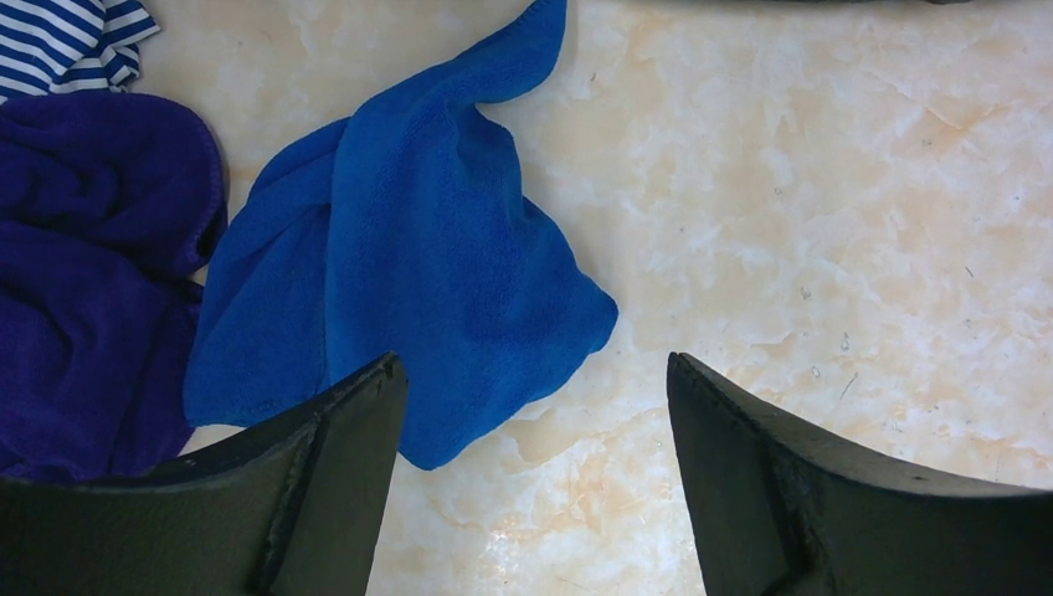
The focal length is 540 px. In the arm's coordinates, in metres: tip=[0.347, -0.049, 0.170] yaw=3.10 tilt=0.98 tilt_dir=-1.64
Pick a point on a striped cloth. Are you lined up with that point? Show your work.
Striped cloth: at (67, 37)
Going straight down, the gripper lands at: (527, 363)
Offset right in the picture ≈ -0.219 m
Offset up in the picture ≈ 0.152 m
Picture right, in the arm's axes = (cos(yaw), sin(yaw)) = (cos(3.10), sin(3.10)) = (-0.999, 0.042)
Picture up, in the arm's axes = (-sin(yaw), cos(yaw)) = (-0.042, -0.999)
Move = offset right × picture right + offset up × picture up = -0.219 × (-0.999, 0.042) + 0.152 × (-0.042, -0.999) = (0.212, -0.161) m
Goal = tip + move = (0.347, -0.049) + (0.212, -0.161) = (0.559, -0.210) m
Length of the move = √(0.212² + (-0.161)²) = 0.266 m
Lined up (within 0.02 m)? 0.266 ≥ 0.02, so no
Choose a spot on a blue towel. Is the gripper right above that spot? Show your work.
Blue towel: at (389, 251)
Going straight down, the gripper lands at: (527, 363)
Offset right in the picture ≈ -0.063 m
Offset up in the picture ≈ 0.049 m
Picture right, in the arm's axes = (cos(yaw), sin(yaw)) = (cos(3.10), sin(3.10)) = (-0.999, 0.042)
Picture up, in the arm's axes = (-sin(yaw), cos(yaw)) = (-0.042, -0.999)
Move = offset right × picture right + offset up × picture up = -0.063 × (-0.999, 0.042) + 0.049 × (-0.042, -0.999) = (0.061, -0.052) m
Goal = tip + move = (0.347, -0.049) + (0.061, -0.052) = (0.408, -0.101) m
Length of the move = √(0.061² + (-0.052)²) = 0.080 m
Lined up (within 0.02 m)? 0.080 ≥ 0.02, so no
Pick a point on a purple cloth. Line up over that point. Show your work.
Purple cloth: at (111, 173)
Going straight down, the gripper lands at: (527, 363)
Offset right in the picture ≈ -0.216 m
Offset up in the picture ≈ 0.096 m
Picture right, in the arm's axes = (cos(yaw), sin(yaw)) = (cos(3.10), sin(3.10)) = (-0.999, 0.042)
Picture up, in the arm's axes = (-sin(yaw), cos(yaw)) = (-0.042, -0.999)
Move = offset right × picture right + offset up × picture up = -0.216 × (-0.999, 0.042) + 0.096 × (-0.042, -0.999) = (0.212, -0.105) m
Goal = tip + move = (0.347, -0.049) + (0.212, -0.105) = (0.559, -0.154) m
Length of the move = √(0.212² + (-0.105)²) = 0.237 m
Already lined up (within 0.02 m)? 0.237 ≥ 0.02, so no
